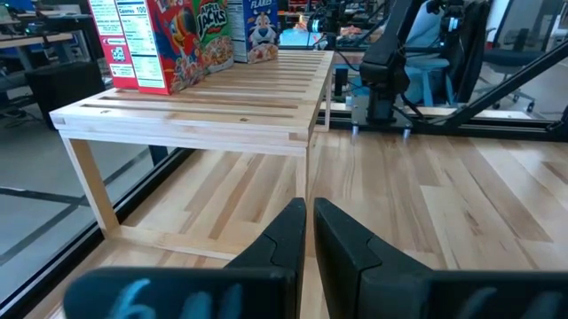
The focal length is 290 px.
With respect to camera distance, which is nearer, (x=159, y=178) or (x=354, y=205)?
(x=354, y=205)

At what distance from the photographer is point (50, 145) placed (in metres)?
2.59

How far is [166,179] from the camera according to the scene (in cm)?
47.9

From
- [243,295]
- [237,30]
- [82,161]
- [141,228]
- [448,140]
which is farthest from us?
[448,140]

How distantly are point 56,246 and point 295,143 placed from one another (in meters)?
1.84

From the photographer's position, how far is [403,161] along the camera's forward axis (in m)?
0.52

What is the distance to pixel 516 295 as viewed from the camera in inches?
1.41

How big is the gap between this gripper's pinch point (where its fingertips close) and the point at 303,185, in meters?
0.15

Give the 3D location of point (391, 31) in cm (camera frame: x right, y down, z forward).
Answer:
(20.7, -25.6, 56.0)

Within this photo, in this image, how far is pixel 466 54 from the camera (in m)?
1.50

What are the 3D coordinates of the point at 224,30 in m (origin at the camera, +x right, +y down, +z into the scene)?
(-0.089, -0.188, 0.410)

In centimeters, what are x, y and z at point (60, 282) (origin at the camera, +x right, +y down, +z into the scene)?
(-24.0, 12.8, 30.3)

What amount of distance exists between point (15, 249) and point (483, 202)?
6.861 feet

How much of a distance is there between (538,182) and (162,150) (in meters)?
0.66

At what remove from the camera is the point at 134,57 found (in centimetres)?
30.5

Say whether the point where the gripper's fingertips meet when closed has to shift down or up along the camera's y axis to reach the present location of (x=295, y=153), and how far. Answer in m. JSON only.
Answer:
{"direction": "up", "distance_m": 0.026}

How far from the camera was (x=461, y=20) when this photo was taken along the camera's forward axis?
1293 millimetres

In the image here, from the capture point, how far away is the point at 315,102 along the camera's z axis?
0.29m

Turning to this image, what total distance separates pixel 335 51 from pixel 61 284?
1.60m

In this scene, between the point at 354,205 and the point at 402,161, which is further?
the point at 402,161

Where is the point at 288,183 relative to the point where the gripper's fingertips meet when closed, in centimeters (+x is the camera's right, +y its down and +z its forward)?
(-0.6, 1.6, 35.1)

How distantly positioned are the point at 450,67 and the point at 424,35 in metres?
0.24

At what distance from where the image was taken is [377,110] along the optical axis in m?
0.61

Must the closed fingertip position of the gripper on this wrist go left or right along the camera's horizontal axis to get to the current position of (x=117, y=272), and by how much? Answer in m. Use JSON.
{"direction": "left", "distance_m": 0.030}

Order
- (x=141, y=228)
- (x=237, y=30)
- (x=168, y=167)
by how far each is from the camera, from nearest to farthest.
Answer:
(x=141, y=228) < (x=237, y=30) < (x=168, y=167)

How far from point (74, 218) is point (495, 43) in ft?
14.09

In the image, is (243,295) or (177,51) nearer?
(243,295)
